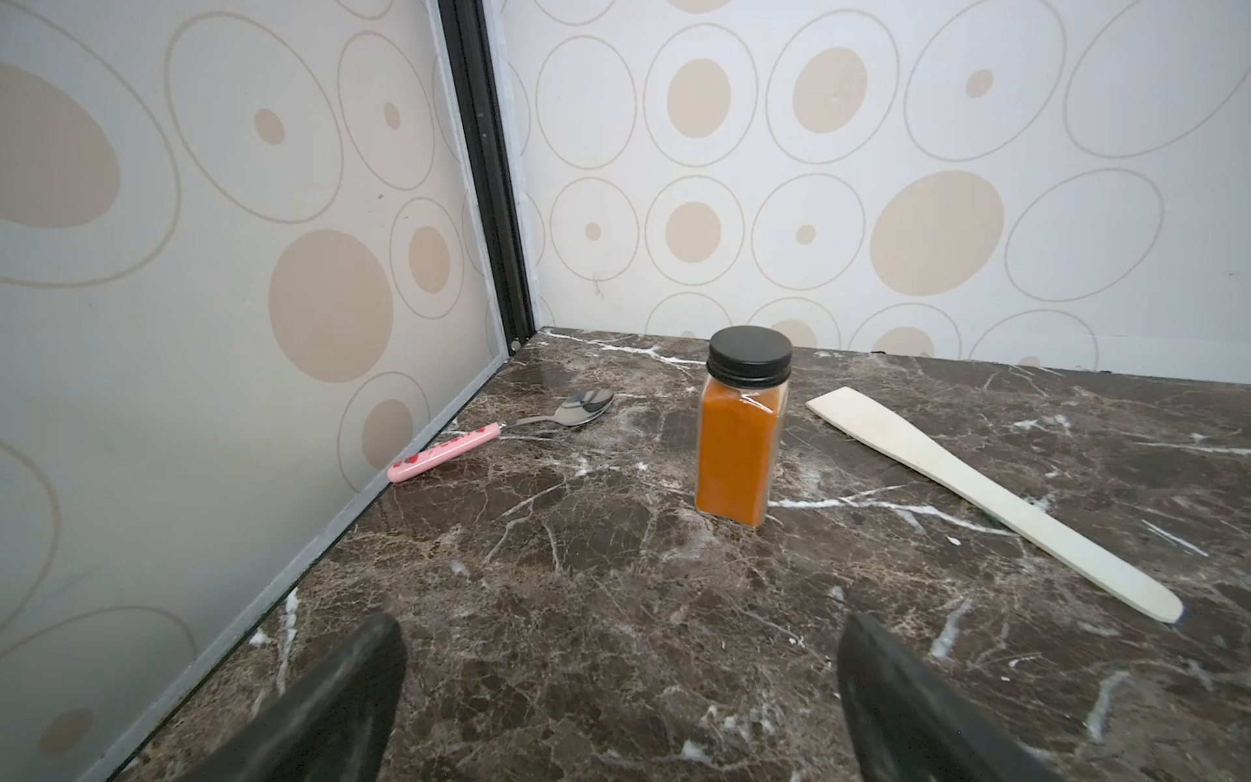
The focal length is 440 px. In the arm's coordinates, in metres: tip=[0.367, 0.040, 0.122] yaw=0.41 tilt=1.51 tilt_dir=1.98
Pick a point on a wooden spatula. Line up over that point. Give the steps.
Wooden spatula: at (875, 425)
Where the gripper would land: below the image
Gap right in the image ≈ 0.189 m
Gap up in the image ≈ 0.218 m
Image right, in the arm's axes = (cos(yaw), sin(yaw)) = (cos(0.41), sin(0.41)) = (0.917, 0.399)
Image up, in the arm's axes = (-sin(yaw), cos(yaw)) = (-0.399, 0.917)
Move = gap right × image right + gap up × image up = 0.189 × (0.917, 0.399) + 0.218 × (-0.399, 0.917) = (0.086, 0.275) m
New position = tip + move = (0.367, 0.040) + (0.086, 0.275) = (0.453, 0.315) m
Distance to move = √(0.086² + 0.275²) = 0.288 m
Lined up before the move (within 0.02 m)? 0.288 ≥ 0.02, so no
